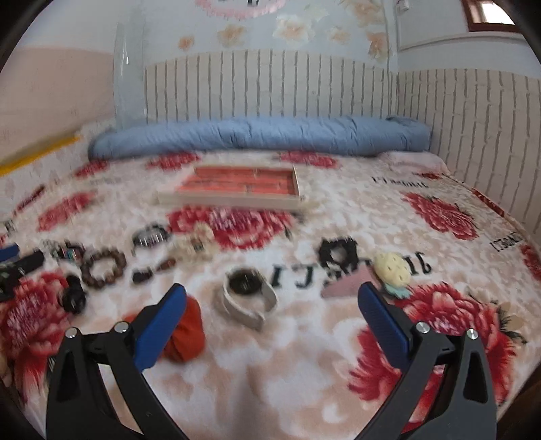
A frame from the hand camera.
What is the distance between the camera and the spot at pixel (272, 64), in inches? 42.1 in
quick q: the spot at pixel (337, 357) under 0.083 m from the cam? nope
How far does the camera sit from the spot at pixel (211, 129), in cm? 91.2 cm
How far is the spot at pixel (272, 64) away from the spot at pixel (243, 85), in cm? 23.8 cm
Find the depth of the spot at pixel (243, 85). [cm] 113.9 cm
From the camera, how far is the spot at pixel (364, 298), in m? 0.102 m
